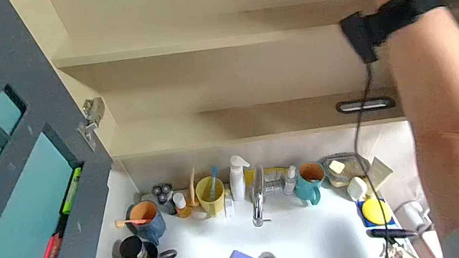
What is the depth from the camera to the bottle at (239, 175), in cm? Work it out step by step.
Opposite edges: (239, 155), (238, 201)
Physical size across the view ≈ 13.8 cm
Size in pixels = √((239 - 238)² + (201 - 155)²) = 46 px
Focal length ≈ 270 px
Depth = focal length × physical size / size in pixels = 270 × 13.8 / 46 = 81.0 cm
